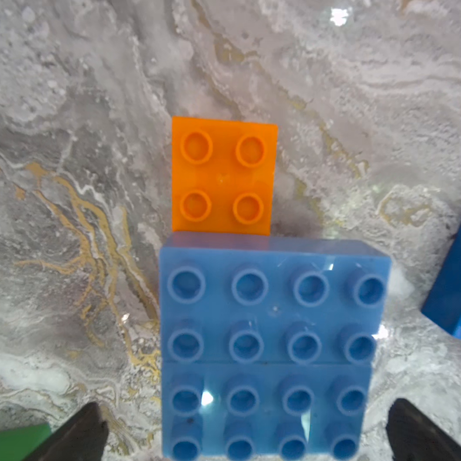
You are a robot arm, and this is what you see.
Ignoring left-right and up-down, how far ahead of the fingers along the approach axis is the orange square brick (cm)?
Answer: approximately 2.7 cm
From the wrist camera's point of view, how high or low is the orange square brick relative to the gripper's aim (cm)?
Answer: up by 6.6 cm
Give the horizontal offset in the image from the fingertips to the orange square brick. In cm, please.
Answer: left by 0.7 cm
